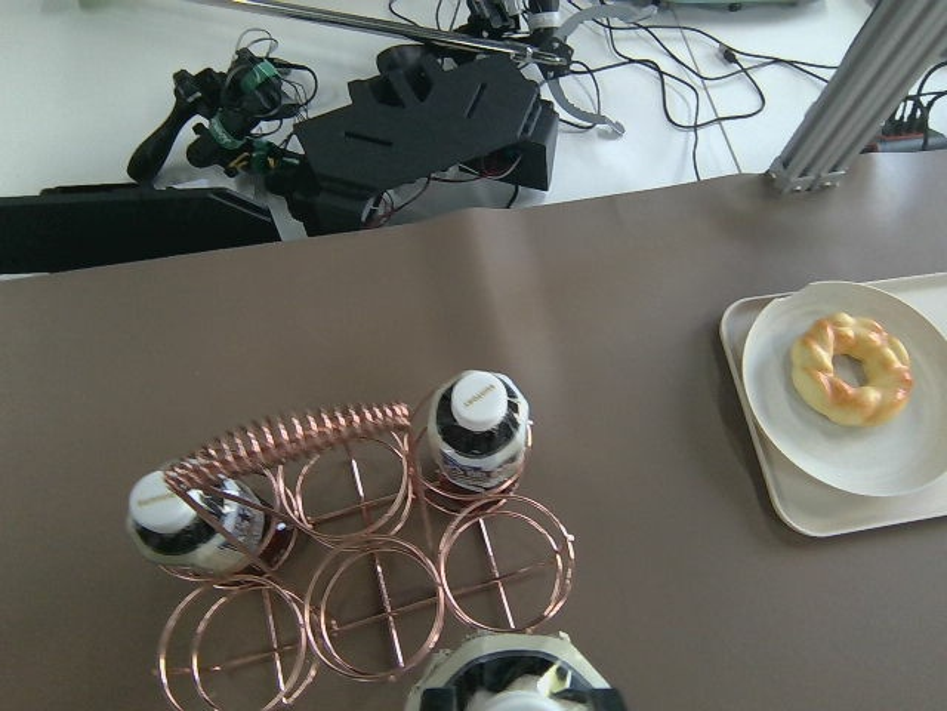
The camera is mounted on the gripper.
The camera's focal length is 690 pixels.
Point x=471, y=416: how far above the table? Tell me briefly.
Its height is 8.3 inches.
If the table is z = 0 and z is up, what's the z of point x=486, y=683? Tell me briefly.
Its height is 13.3 inches.
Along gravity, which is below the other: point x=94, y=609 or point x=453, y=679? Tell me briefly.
Point x=94, y=609 is lower.
